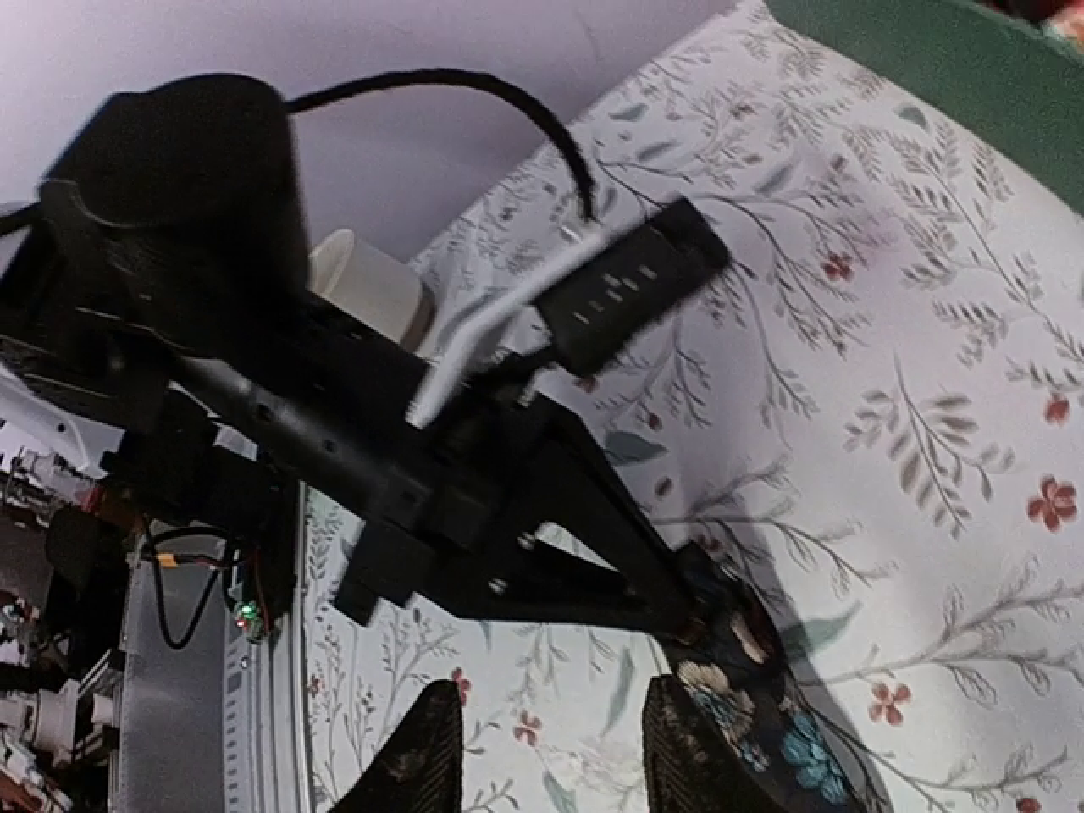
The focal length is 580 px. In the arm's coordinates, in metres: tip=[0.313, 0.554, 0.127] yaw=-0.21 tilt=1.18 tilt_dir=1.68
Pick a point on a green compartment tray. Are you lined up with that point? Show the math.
Green compartment tray: at (991, 63)
Spot straight below the gripper: (750, 711)
Gap right in the image ≈ 0.165 m
Gap up in the image ≈ 0.161 m
Image right, in the arm's axes = (cos(yaw), sin(yaw)) = (cos(-0.21), sin(-0.21)) = (0.978, -0.208)
Image up, in the arm's axes = (-sin(yaw), cos(yaw)) = (0.208, 0.978)
Move = gap right × image right + gap up × image up = 0.165 × (0.978, -0.208) + 0.161 × (0.208, 0.978) = (0.195, 0.123) m
Target = tip + move = (0.313, 0.554) + (0.195, 0.123) = (0.508, 0.677) m
Distance to move = √(0.195² + 0.123²) = 0.231 m
Lined up (within 0.02 m)? 0.231 ≥ 0.02, so no
